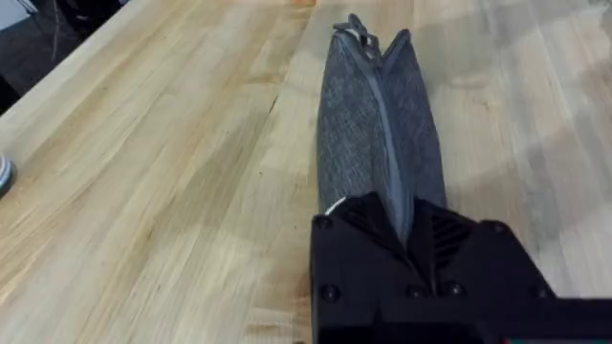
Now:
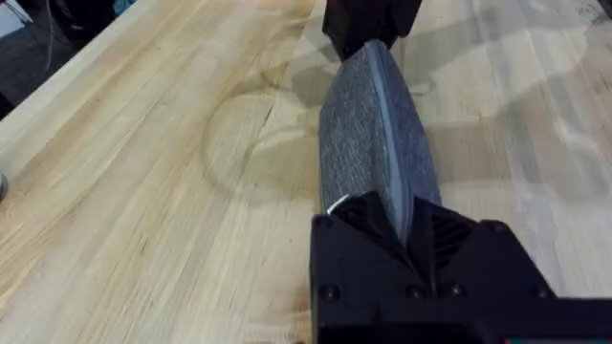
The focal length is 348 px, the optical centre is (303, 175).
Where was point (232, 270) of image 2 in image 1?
[238, 256]
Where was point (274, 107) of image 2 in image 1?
[280, 96]
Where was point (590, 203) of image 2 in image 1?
[596, 193]
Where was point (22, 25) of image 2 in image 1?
[27, 15]
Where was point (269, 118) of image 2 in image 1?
[274, 107]
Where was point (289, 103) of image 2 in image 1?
[294, 93]
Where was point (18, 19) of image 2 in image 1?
[24, 9]
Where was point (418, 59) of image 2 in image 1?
[425, 49]
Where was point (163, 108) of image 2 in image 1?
[170, 96]
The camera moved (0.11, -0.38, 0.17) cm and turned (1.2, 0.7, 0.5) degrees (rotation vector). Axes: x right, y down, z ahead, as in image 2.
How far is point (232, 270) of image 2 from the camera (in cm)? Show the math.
In image 1: (238, 256)
Lens distortion: small
With the camera's turn undone = (238, 256) rotated by (-1.2, -0.7, -0.5) degrees = (234, 265)
Shift in y = 265 - 270 = -5 px, too small to triangulate
Estimated depth ≈ 25.7 cm
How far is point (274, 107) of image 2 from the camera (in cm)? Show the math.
In image 1: (280, 96)
Lens distortion: small
With the camera's turn undone = (280, 96) rotated by (-1.2, -0.7, -0.5) degrees = (275, 104)
Shift in y = 104 - 107 = -3 px, too small to triangulate
Estimated depth ≈ 37.6 cm
